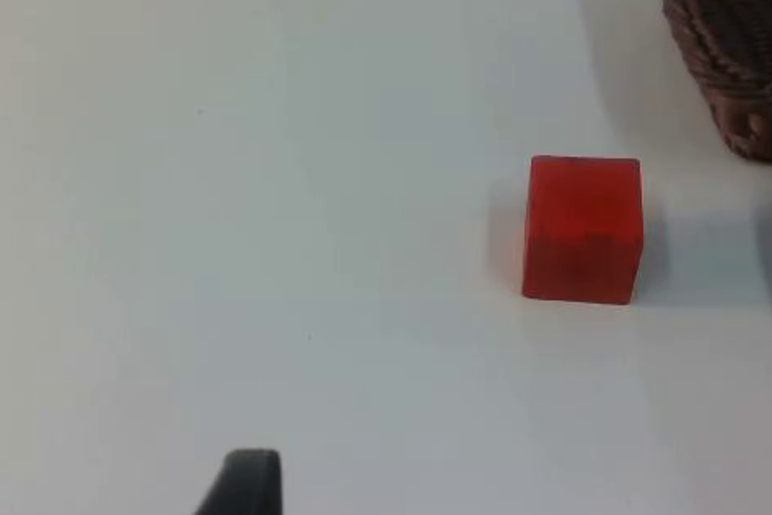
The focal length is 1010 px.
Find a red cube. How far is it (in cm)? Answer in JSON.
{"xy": [584, 238], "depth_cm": 44.1}
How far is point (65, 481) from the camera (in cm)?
44.2
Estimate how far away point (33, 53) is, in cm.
63.4
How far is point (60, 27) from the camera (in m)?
0.648
